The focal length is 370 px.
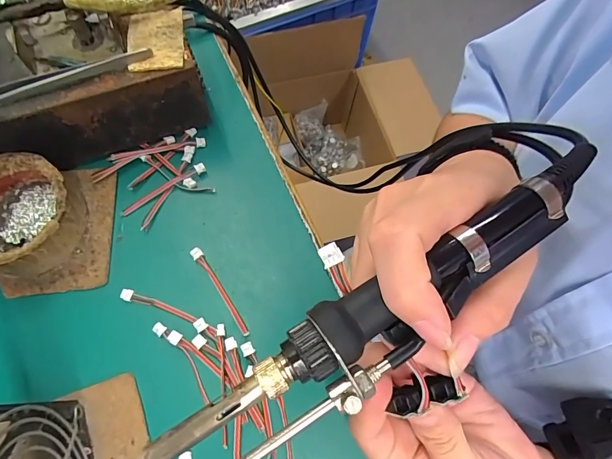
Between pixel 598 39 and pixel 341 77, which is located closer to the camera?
pixel 598 39

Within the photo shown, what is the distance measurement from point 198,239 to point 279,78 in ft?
2.733

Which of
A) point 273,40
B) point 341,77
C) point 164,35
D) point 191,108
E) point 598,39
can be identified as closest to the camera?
point 598,39

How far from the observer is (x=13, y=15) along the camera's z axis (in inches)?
9.41

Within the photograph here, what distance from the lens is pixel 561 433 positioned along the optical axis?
21.0 cm

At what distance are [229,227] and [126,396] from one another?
0.449 feet

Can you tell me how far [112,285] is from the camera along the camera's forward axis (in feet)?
0.882

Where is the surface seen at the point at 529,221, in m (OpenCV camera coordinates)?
(0.084, -0.003, 0.146)

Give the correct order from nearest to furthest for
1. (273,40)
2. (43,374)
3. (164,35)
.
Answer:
1. (43,374)
2. (164,35)
3. (273,40)

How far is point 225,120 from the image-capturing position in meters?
0.336

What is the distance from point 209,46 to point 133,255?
0.223m

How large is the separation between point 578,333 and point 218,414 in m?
0.194

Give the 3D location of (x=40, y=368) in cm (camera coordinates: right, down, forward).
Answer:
(-18.0, 9.4, 24.5)

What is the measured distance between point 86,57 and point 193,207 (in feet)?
0.430

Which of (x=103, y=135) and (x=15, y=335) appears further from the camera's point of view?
(x=103, y=135)

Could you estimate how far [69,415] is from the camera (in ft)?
0.737

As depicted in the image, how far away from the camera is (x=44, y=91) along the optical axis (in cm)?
25.2

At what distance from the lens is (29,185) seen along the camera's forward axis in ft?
0.965

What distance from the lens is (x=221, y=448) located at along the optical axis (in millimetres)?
235

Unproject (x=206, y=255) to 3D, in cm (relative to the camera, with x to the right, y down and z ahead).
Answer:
(-7.7, 2.0, 28.5)

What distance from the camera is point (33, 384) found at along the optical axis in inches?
9.46

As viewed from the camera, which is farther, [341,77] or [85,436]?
[341,77]

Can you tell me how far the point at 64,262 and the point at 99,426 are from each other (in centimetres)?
11.9
